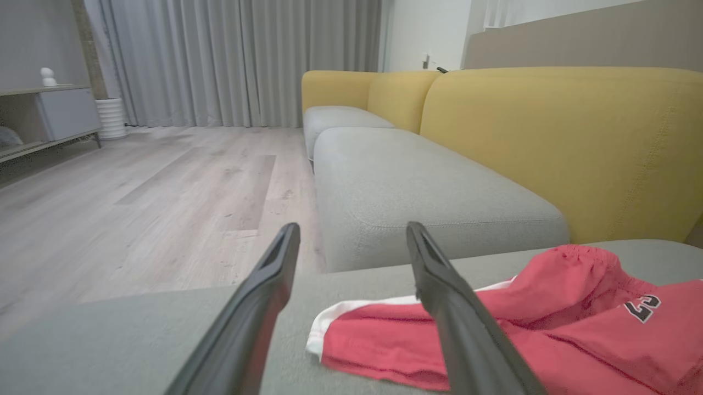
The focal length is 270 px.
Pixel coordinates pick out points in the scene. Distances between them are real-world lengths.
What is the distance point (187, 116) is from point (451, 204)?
135.79 inches

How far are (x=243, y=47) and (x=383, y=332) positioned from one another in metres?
3.52

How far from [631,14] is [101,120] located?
3417mm

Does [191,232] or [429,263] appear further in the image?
[191,232]

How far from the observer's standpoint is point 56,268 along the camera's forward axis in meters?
0.84

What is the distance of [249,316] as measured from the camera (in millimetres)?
68

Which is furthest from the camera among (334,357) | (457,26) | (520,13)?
(457,26)

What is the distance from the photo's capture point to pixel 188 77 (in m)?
2.94

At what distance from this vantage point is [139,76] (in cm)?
282.9

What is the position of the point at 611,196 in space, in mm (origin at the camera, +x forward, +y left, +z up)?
(590, -594, 30)

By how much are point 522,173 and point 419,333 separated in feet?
2.58

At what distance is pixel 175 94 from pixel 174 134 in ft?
2.04

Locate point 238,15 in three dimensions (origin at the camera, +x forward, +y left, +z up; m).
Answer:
(2.792, 1.205, 2.075)

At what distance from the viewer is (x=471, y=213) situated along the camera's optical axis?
0.59m

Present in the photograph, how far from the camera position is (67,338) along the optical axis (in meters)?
0.25

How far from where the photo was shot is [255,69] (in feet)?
9.99

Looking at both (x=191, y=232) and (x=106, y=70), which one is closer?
(x=191, y=232)

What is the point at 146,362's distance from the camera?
0.22 m

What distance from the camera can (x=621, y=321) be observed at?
218 millimetres

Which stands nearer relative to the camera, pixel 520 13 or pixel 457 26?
pixel 520 13

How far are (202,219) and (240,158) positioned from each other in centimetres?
98.2

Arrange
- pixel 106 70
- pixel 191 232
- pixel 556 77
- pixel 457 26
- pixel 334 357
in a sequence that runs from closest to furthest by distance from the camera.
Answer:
pixel 334 357 < pixel 556 77 < pixel 191 232 < pixel 457 26 < pixel 106 70

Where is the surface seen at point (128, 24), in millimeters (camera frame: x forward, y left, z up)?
(2623, 2293, 1901)
